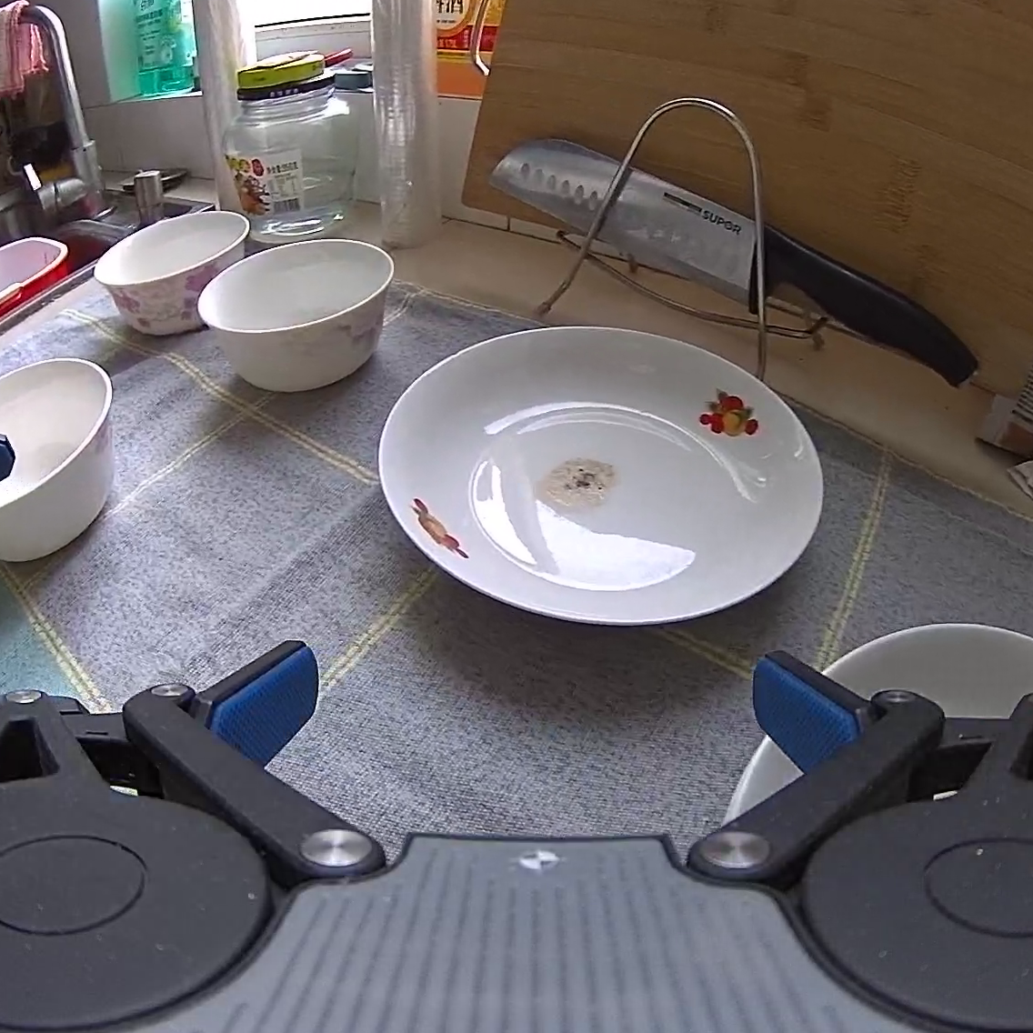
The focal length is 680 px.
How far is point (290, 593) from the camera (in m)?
0.254
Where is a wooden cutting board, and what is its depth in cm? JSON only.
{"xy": [912, 66], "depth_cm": 25.5}
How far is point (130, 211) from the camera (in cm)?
63.0
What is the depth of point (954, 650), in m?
0.197
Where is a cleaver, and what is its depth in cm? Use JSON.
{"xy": [675, 230], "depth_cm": 34.5}
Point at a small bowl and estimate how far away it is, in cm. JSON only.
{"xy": [315, 325], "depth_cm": 30.4}
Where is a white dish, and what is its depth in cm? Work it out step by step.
Pixel: (584, 473)
Endpoints: (380, 447), (821, 503)
Size in the image = sqrt((821 - 380)**2 + (503 - 447)**2) = 445 px
Real size ~ 18.0 cm
Depth = focal length * real size / size in the image = 680 * 18.0 / 445 = 27.5 cm
